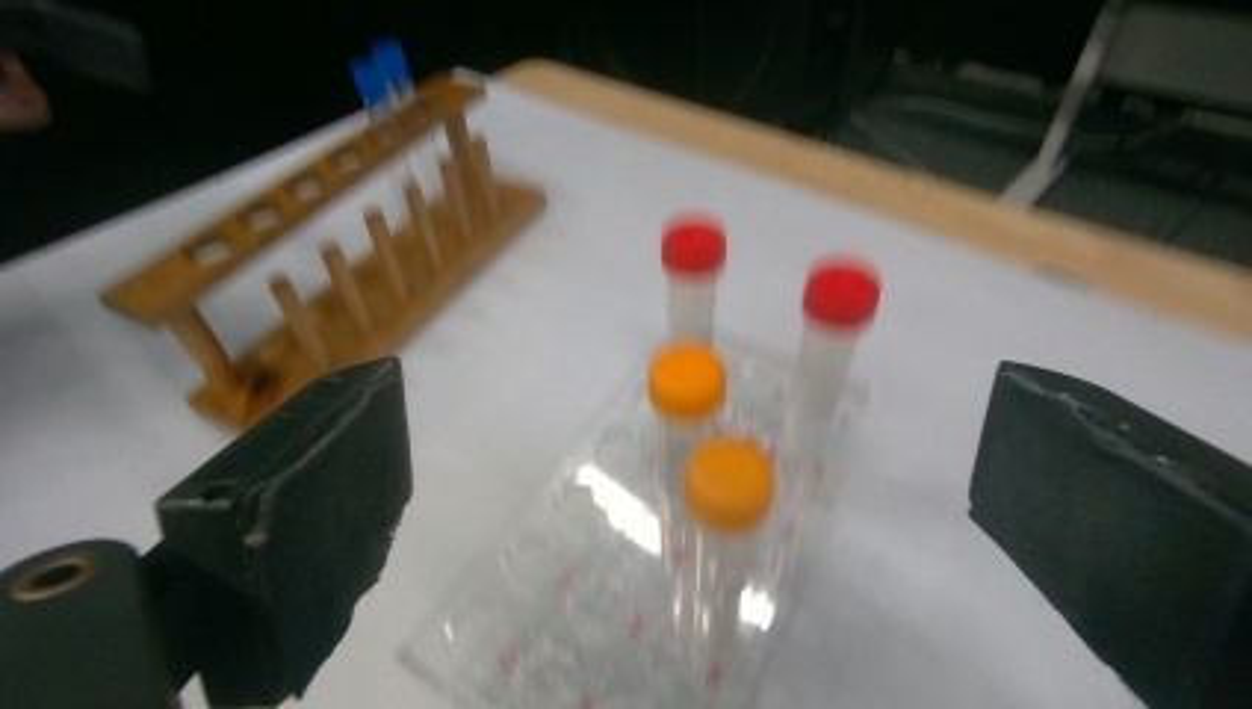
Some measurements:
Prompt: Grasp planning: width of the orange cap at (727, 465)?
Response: Edge to edge, the orange cap at (727, 465) spans 1.9cm.

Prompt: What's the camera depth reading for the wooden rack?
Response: In this image, the depth of the wooden rack is roughly 35.4cm.

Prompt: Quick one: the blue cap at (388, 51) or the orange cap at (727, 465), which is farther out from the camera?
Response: Between the blue cap at (388, 51) and the orange cap at (727, 465), the one that lies farther from the camera is the blue cap.

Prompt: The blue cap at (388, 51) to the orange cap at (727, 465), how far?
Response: Going straight from the blue cap at (388, 51) to the orange cap at (727, 465) covers 31.5cm.

